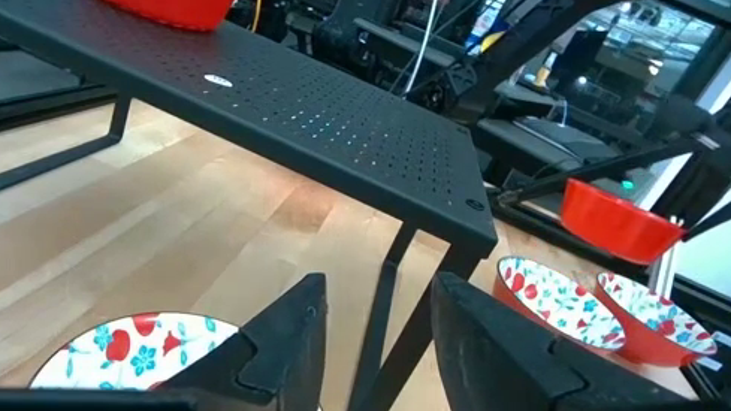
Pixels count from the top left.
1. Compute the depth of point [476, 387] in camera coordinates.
8.0 centimeters
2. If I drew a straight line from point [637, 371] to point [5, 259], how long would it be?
56.6 centimeters
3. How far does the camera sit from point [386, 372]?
25.9 centimeters
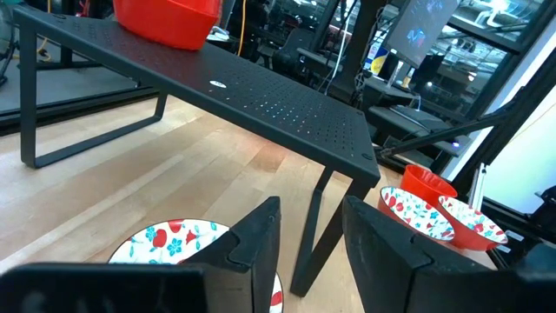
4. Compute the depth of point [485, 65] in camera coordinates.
230.5 centimeters
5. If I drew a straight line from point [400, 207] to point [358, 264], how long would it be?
43.4 centimeters
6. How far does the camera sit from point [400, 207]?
47.9 centimeters
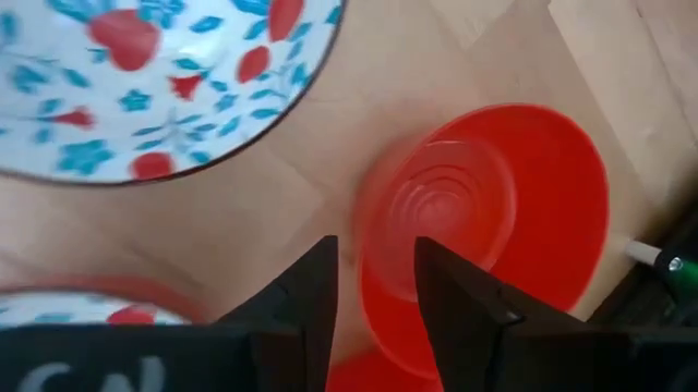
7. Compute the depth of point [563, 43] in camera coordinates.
18.3 centimeters
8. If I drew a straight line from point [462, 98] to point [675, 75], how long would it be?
15.1 centimeters
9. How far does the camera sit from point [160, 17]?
11.7 centimeters
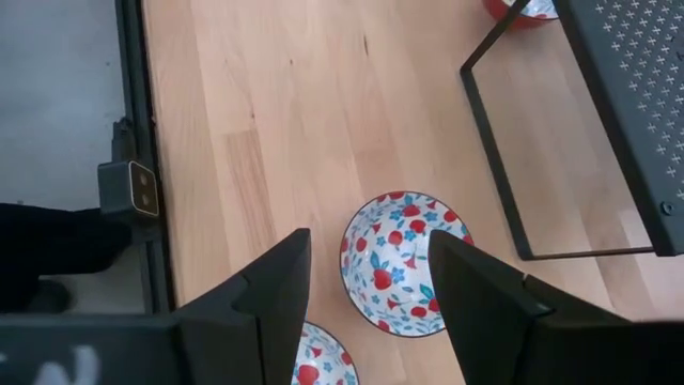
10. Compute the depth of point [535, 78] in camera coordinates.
41.7 centimeters
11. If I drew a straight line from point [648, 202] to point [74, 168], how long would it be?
136.9 centimeters
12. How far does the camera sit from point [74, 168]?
109.4 centimeters
